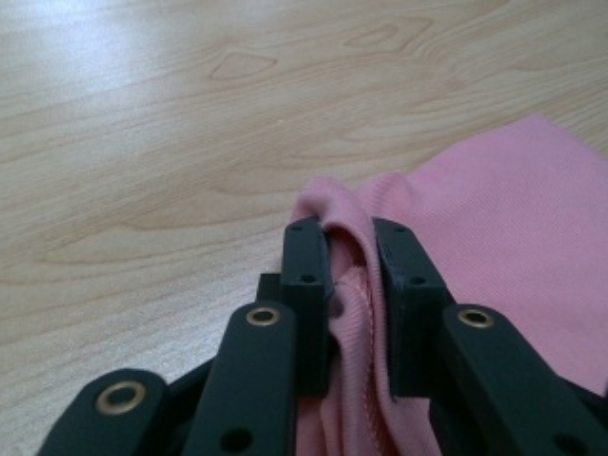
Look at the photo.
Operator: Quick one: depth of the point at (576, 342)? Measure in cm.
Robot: Roughly 9.2 cm from the viewpoint.
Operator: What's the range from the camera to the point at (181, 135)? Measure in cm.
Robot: It's about 14.5 cm away.
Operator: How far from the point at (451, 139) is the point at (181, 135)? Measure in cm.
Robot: Best guess: 10.7 cm.
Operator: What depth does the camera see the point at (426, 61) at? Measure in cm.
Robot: It's 19.7 cm away.
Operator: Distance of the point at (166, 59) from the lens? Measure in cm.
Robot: Looks like 16.5 cm.
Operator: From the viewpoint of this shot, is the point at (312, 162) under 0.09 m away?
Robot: No.
